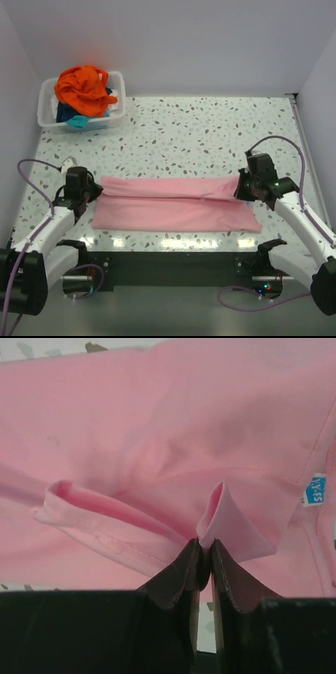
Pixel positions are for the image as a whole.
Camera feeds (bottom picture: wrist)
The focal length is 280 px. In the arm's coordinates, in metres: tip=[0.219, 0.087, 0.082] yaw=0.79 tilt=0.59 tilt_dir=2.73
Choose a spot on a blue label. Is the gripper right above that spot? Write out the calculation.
Blue label: at (314, 488)
Going straight down, the gripper lands at: (228, 504)
Offset right in the picture: about 0.063 m
Offset up in the picture: about 0.016 m
Picture right, in the arm's axes = (cos(yaw), sin(yaw)) = (cos(0.79), sin(0.79)) = (0.704, 0.710)
Picture up, in the arm's axes = (-sin(yaw), cos(yaw)) = (-0.710, 0.704)
Move = offset right * picture right + offset up * picture up = 0.063 * (0.704, 0.710) + 0.016 * (-0.710, 0.704) = (0.033, 0.056) m
New position = tip + move = (0.219, 0.087) + (0.033, 0.056) = (0.252, 0.143) m
Distance to move = sqrt(0.033^2 + 0.056^2) = 0.065 m
Lined up (within 0.02 m)? 0.065 >= 0.02, so no
